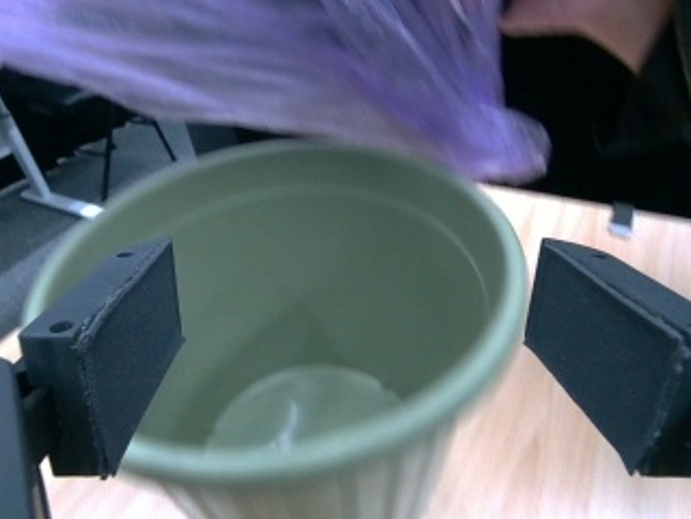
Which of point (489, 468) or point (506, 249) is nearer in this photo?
point (506, 249)

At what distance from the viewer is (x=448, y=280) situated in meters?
0.25

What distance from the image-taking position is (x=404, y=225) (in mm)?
270

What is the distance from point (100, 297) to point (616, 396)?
0.283 feet

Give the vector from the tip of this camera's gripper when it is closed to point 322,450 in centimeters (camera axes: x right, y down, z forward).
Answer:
(-1.0, 4.9, 2.5)

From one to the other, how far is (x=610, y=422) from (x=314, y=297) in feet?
0.75

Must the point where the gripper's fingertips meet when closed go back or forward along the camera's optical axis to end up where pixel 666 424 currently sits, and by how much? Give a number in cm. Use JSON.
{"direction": "back", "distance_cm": 4.3}

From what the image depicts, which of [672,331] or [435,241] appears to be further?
[435,241]

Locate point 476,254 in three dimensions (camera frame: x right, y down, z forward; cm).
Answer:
(6.2, -0.3, 22.7)

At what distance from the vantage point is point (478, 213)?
0.740 feet

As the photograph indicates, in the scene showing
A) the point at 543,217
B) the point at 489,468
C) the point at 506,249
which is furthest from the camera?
the point at 543,217

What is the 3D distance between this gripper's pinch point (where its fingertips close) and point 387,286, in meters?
0.17

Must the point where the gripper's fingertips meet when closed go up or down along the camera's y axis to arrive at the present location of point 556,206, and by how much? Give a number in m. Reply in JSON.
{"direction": "up", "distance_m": 0.072}

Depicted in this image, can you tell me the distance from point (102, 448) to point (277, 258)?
0.23 metres

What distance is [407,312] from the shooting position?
0.28 meters

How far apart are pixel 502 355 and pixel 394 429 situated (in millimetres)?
49

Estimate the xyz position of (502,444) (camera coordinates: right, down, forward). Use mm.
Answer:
(114, 135, 347)

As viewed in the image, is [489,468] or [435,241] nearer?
[435,241]

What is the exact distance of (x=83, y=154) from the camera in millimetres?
2218

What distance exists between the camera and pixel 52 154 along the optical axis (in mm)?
2013

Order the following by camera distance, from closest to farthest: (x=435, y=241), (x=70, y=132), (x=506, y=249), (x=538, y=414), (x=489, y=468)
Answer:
(x=506, y=249) < (x=435, y=241) < (x=489, y=468) < (x=538, y=414) < (x=70, y=132)

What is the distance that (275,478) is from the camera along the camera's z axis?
0.443ft

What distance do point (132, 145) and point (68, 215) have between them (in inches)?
20.58

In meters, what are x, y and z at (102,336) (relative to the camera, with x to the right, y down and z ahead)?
(-0.037, 0.012, 0.068)

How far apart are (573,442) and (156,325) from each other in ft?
1.14

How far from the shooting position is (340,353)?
30.1cm

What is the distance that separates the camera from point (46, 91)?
1.71 metres
